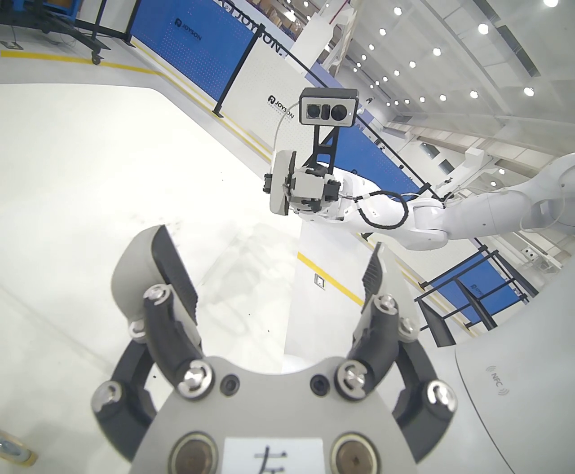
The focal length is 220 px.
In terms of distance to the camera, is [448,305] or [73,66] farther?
[448,305]

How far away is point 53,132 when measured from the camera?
0.289 metres

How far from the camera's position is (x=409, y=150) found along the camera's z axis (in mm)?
6144

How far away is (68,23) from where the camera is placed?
153.8cm

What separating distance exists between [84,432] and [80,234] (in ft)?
0.634

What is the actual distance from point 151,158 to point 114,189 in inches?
5.00

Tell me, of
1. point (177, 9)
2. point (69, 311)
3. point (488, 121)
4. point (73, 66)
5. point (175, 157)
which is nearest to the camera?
point (69, 311)

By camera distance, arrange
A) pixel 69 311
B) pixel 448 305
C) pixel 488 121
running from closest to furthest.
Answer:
pixel 69 311
pixel 448 305
pixel 488 121

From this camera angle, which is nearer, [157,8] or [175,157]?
[175,157]

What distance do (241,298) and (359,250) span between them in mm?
3252

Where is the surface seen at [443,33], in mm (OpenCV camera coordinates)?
(3218, -3987, 3739)

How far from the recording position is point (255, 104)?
9.263 feet

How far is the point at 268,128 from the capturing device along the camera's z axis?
2.981 m

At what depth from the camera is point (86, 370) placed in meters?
0.171

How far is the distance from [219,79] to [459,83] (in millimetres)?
5382

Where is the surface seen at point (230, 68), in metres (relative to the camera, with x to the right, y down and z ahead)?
(-0.618, -2.123, 2.621)

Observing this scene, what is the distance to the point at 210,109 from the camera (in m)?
2.987

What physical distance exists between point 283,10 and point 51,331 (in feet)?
26.435

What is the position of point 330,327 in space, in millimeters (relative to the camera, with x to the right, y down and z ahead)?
(406, 724, 1693)

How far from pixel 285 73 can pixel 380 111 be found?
523.5 centimetres

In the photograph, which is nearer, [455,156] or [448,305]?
[448,305]

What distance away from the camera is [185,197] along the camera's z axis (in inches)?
15.60

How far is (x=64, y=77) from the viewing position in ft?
4.518
